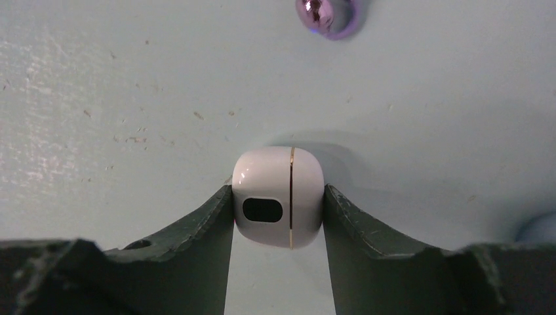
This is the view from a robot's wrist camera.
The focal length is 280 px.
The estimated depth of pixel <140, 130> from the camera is 5.9 inches.
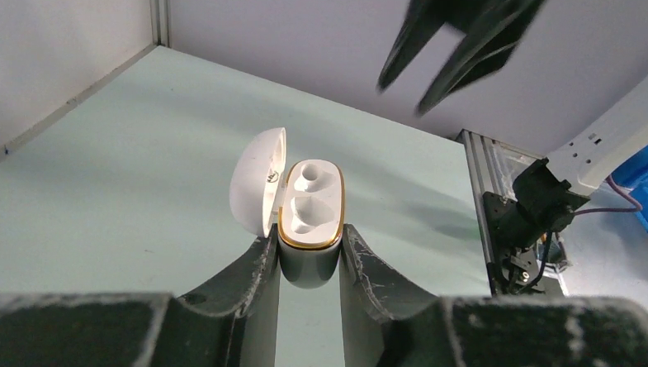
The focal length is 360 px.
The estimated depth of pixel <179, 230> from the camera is 18.0 inches.
